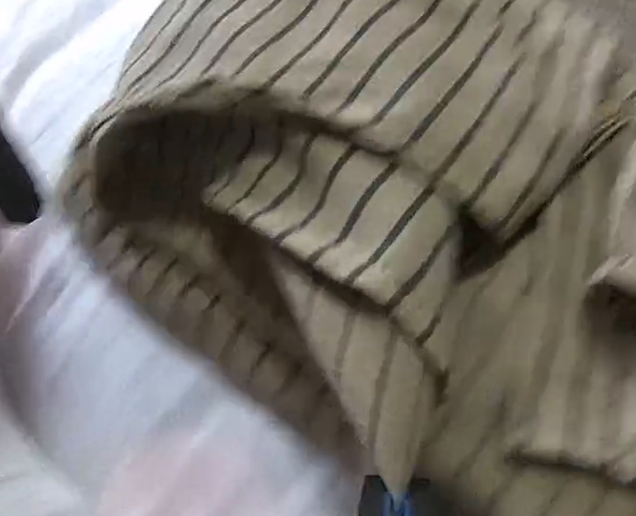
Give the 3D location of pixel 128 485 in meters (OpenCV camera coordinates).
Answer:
(-0.060, 0.068, 0.187)

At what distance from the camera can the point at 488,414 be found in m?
0.154

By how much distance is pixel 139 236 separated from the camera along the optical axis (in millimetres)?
182

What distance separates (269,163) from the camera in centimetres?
16.6

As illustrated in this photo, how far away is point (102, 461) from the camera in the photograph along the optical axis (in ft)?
0.629

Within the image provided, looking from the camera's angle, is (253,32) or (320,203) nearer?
(320,203)

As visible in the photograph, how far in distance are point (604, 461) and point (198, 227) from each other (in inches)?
4.74

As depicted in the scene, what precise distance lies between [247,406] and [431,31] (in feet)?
0.422

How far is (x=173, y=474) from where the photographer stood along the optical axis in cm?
18.7

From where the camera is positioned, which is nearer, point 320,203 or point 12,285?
point 320,203

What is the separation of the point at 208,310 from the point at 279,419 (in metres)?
0.039

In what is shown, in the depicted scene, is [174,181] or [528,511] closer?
[528,511]

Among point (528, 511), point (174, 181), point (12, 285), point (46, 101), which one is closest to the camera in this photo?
point (528, 511)

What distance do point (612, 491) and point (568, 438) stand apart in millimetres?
19

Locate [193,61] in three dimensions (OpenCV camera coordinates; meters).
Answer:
(-0.038, -0.059, 0.188)

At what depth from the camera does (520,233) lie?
0.621 feet

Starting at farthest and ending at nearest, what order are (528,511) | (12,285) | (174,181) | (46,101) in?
1. (46,101)
2. (12,285)
3. (174,181)
4. (528,511)

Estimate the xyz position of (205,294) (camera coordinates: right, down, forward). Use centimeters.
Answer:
(-3.1, 1.0, 17.8)

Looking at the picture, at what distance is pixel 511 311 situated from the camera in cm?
17.9

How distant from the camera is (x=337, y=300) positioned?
0.149 m

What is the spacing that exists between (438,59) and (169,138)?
82mm

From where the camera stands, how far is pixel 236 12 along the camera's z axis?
20.0cm

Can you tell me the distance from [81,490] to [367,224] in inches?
4.87
